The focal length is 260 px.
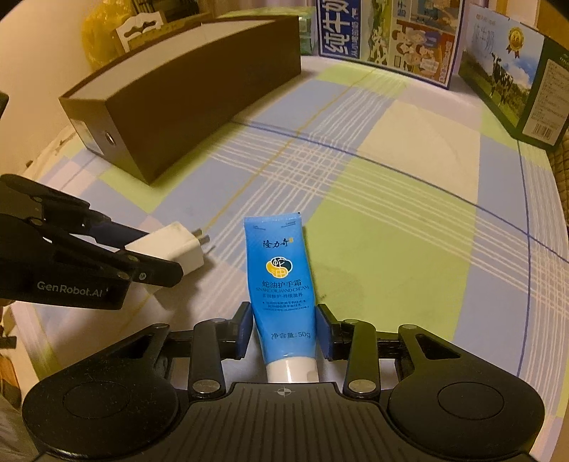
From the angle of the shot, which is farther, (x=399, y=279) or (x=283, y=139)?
(x=283, y=139)

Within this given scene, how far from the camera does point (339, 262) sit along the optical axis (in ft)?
0.659

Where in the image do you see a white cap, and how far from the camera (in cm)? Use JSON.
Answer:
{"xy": [292, 370], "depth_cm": 12.0}

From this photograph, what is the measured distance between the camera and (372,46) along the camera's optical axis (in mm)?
385

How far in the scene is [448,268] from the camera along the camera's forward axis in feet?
0.617

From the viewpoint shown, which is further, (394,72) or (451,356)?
(394,72)

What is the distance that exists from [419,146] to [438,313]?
206 mm

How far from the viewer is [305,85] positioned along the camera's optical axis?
1.236 feet

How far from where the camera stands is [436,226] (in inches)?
8.34

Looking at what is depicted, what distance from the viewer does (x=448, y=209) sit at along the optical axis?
221 mm

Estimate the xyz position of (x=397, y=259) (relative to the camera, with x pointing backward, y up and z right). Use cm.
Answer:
(-19.8, -1.1, 9.0)

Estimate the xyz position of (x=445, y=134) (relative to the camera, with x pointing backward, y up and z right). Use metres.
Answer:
(-0.288, 0.151, 0.219)

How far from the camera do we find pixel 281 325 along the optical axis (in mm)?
135

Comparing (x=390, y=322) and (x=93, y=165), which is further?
(x=93, y=165)

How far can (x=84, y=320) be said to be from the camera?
0.182 metres

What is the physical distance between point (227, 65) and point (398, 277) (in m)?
0.307

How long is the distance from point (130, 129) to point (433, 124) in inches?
14.89

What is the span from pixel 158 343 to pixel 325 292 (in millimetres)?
133
